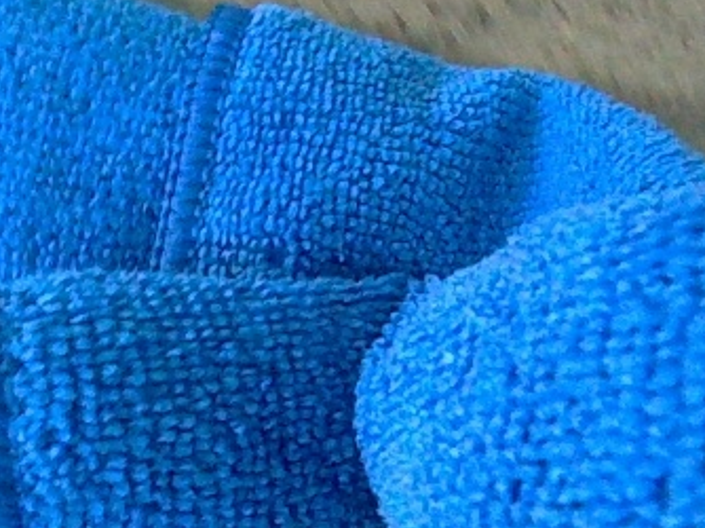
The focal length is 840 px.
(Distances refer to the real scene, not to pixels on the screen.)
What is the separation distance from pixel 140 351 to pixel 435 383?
26 mm

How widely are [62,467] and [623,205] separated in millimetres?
50

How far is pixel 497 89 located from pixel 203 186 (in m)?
0.049

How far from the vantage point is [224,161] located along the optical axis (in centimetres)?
11.1

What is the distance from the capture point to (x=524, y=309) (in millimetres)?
62

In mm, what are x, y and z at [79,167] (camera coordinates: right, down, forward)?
(-35, -12, 112)

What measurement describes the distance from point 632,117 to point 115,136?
0.077 metres

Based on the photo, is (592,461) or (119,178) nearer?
(592,461)

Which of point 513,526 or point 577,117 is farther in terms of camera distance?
point 577,117

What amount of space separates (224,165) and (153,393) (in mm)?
44

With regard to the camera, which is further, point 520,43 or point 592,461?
point 520,43

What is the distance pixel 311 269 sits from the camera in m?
0.105

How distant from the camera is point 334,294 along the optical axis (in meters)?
0.087

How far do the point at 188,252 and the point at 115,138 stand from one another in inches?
0.80

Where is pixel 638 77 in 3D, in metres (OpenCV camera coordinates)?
(0.053, -0.034, 0.155)

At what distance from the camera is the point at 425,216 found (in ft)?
0.375

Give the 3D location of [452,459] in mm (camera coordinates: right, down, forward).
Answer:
(8, 15, 62)

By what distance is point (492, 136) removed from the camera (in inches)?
4.98

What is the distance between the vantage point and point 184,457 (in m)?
0.074

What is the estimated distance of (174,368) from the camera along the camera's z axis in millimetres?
75

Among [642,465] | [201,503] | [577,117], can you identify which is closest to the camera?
[642,465]

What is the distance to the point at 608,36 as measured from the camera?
0.155 meters

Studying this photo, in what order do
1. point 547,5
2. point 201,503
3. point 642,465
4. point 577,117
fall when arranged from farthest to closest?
1. point 547,5
2. point 577,117
3. point 201,503
4. point 642,465
